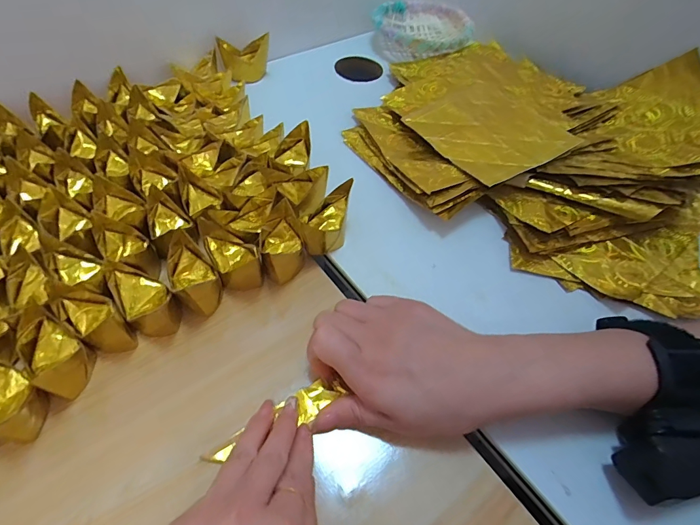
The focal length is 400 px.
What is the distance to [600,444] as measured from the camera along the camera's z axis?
0.846 feet

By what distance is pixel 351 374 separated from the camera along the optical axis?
0.243 m

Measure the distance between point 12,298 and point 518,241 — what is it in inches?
15.00

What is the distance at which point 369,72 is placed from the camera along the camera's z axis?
50.1cm

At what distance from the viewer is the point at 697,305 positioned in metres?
0.316

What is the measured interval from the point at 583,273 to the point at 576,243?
26 millimetres

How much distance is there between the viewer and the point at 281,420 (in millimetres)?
251

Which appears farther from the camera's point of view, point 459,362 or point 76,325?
point 76,325

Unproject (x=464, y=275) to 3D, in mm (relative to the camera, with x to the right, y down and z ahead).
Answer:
(93, 11, 327)

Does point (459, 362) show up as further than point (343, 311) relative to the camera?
No

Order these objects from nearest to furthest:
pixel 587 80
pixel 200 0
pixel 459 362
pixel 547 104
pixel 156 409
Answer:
pixel 459 362
pixel 156 409
pixel 547 104
pixel 587 80
pixel 200 0

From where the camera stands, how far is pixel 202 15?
2.243 ft

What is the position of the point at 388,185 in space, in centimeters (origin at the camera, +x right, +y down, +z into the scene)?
(3.6, -7.2, 38.0)

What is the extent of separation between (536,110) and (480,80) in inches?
3.07

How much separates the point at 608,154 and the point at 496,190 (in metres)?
0.112

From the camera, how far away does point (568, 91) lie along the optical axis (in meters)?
0.443

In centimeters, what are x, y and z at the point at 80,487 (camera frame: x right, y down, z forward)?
(-15.6, 13.0, 23.4)

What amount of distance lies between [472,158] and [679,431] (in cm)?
25.4

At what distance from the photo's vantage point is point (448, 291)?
1.055ft

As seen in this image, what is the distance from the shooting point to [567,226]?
0.346 m

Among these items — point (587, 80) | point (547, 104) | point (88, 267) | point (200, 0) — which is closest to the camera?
point (88, 267)

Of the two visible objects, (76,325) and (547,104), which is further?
(547,104)

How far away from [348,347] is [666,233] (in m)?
0.306
